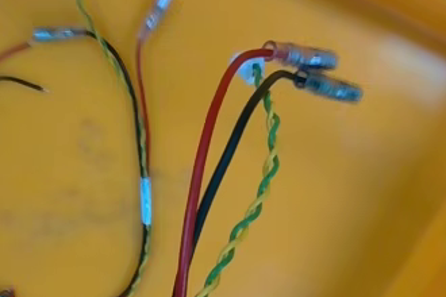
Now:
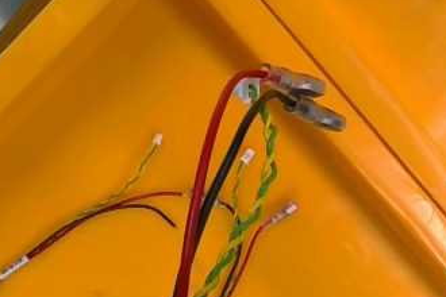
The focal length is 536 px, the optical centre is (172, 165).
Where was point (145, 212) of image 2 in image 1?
[1, 86]
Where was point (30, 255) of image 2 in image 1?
out of view
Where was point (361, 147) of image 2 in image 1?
out of view
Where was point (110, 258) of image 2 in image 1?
out of view
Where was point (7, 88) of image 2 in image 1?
out of view
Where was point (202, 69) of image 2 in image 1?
out of view
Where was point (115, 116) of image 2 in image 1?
out of view
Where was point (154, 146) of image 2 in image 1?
out of view
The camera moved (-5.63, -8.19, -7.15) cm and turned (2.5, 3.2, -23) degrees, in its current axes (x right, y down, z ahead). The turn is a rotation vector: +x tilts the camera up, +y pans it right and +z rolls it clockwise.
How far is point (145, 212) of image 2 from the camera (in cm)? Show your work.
Match in image 1: (1, 86)
Lens distortion: small
Without the rotation = (1, 86) rotated by (-2.5, -3.2, 23) degrees = (10, 41)
Shift in y = 41 - 212 = -171 px
Pixels from centre = 41 - 165 = -124 px
Depth = (focal length × move down - pixels from centre × move ahead) / shift = (536 × (-8.19) - (-124) × (-7.15)) / (-171) = (-4389.84 - 886.6) / (-171) = -5276.44 / (-171) = 30.9 cm
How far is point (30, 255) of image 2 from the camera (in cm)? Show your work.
Match in image 1: out of view, so can't triangulate
Depth by eye ≈ 31.3 cm
